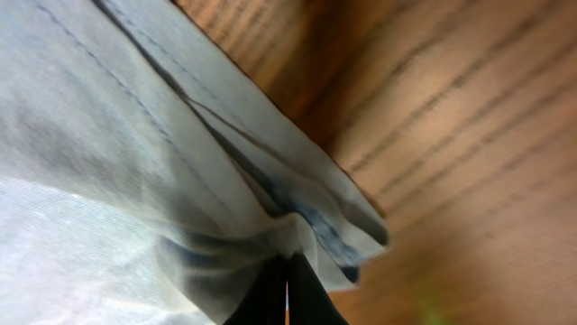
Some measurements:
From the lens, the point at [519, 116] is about 7cm away.
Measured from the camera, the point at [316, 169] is 8cm away.
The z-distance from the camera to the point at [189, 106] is 7cm.
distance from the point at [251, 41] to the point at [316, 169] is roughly 4cm
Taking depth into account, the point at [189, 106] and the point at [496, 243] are 10cm apart.
